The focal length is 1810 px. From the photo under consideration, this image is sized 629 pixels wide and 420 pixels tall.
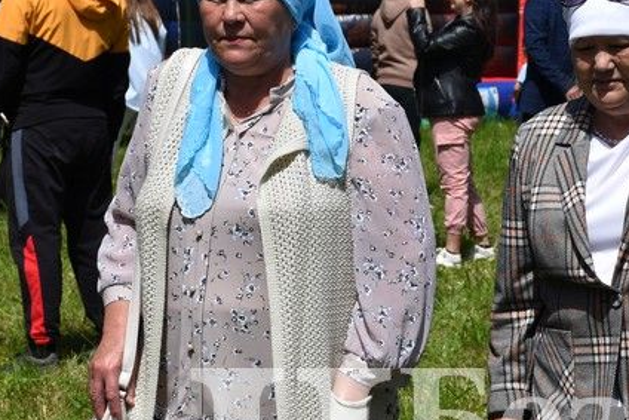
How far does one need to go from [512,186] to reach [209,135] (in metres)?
0.72

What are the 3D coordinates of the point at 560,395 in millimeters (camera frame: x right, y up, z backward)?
(516, -391, -3781)

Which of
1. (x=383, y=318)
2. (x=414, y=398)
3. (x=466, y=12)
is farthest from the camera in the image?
(x=466, y=12)

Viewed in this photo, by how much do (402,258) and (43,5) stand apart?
14.5 ft

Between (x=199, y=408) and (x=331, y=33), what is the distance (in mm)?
853

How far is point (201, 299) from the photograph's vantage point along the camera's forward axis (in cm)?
365

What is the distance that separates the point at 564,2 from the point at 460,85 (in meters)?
7.39

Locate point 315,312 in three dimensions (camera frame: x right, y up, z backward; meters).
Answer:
(0.00, -0.20, -3.61)

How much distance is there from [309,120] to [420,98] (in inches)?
315

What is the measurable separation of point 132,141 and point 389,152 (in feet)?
1.87

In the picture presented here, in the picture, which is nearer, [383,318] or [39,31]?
[383,318]

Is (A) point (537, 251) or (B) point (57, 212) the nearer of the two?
(A) point (537, 251)

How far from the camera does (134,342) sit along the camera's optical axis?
12.2 ft

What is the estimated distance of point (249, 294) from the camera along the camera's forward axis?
11.8 feet

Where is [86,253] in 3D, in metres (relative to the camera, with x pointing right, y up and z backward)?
(-1.04, -0.20, -8.39)

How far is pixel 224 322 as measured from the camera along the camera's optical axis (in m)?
3.63

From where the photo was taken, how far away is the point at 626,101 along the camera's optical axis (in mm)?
3746

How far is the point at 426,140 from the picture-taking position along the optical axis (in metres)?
17.9

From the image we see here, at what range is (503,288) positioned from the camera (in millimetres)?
3916

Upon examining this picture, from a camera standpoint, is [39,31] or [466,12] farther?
[466,12]

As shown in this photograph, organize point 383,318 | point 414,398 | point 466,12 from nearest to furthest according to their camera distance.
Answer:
1. point 383,318
2. point 414,398
3. point 466,12

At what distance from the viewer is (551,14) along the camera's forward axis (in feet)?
33.7

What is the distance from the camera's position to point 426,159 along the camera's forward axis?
1660 cm
